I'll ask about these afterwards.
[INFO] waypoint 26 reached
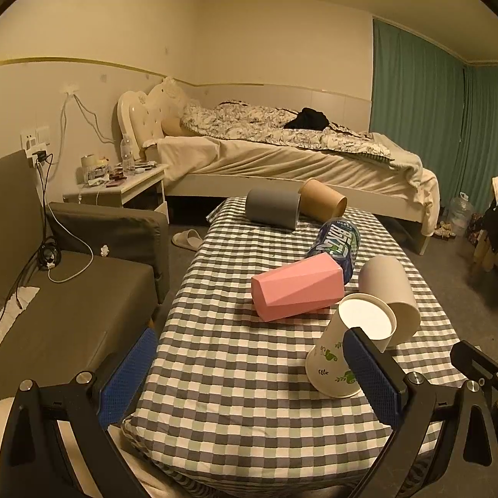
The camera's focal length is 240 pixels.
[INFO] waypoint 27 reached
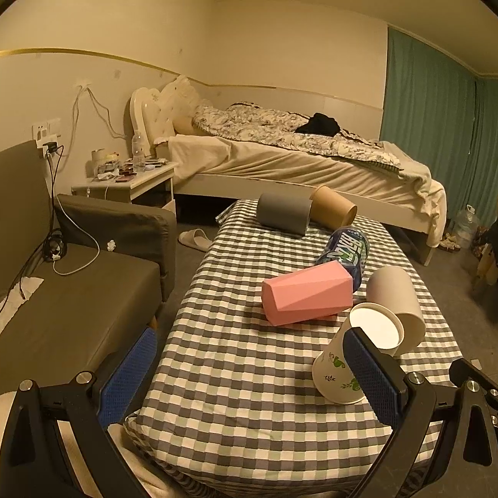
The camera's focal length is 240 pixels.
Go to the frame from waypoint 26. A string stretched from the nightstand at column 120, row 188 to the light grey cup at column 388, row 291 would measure 96.6cm.
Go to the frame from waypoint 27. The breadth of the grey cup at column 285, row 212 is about 6.8cm.
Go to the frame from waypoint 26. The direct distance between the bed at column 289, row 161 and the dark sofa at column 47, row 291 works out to 125.9cm.
